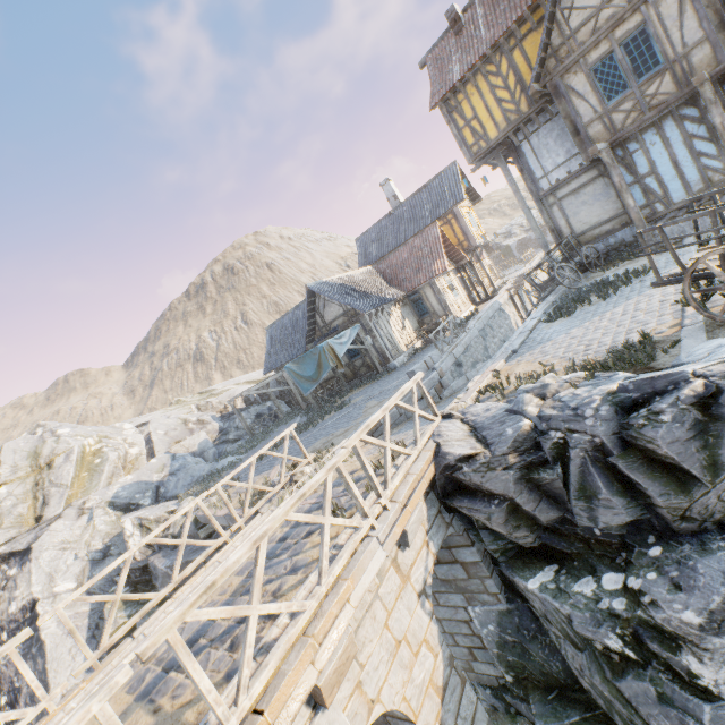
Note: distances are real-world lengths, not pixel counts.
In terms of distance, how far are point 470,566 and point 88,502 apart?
18933 mm

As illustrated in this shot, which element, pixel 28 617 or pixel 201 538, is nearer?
pixel 201 538

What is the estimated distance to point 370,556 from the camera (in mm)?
4707

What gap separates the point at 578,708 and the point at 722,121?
1494cm

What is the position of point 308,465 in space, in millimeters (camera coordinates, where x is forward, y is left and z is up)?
(10477, 1555, -2963)

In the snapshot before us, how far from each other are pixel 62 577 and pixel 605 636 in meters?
19.2

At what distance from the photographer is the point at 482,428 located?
6.48m

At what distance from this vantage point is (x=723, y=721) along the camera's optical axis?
432cm

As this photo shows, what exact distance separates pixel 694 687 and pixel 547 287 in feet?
43.4

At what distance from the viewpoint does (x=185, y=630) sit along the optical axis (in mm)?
5406

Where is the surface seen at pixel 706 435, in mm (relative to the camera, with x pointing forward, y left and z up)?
(4438, -4209, -894)

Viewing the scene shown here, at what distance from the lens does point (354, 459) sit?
356 inches

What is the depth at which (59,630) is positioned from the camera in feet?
44.2

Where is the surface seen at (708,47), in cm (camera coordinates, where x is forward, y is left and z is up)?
(1013, -967, 882)

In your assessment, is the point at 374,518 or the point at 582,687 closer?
the point at 374,518

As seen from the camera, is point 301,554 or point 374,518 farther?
point 301,554

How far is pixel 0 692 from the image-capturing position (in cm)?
1260

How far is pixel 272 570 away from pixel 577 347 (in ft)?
24.7

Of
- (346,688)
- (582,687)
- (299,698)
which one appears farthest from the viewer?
(582,687)

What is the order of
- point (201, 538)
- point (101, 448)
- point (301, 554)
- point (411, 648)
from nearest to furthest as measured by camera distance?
point (411, 648) < point (301, 554) < point (201, 538) < point (101, 448)

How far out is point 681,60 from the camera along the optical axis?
1056 centimetres

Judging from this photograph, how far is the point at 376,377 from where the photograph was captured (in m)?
19.0

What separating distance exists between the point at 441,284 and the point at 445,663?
2017cm
